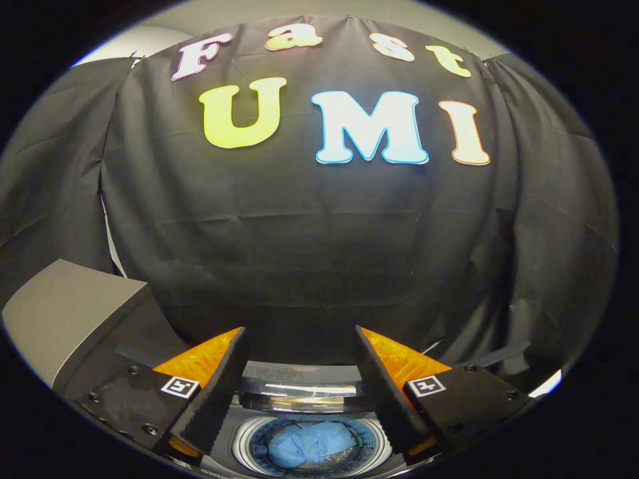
The image puts the spot at (x=301, y=148) at a depth of 0.632 m.
The image puts the spot at (x=355, y=160) at a depth of 0.633 m.
The image puts the spot at (x=204, y=193) at a depth of 0.654 m.
The image puts the spot at (x=419, y=275) at a depth of 0.748 m.
The image puts the spot at (x=279, y=102) at a depth of 0.580 m.
The image puts the spot at (x=398, y=142) at a depth of 0.599 m.
In camera coordinates, the spot at (x=303, y=302) has a depth of 0.784 m.
The estimated distance from the spot at (x=398, y=142) to the spot at (x=301, y=148) is 0.310 m.
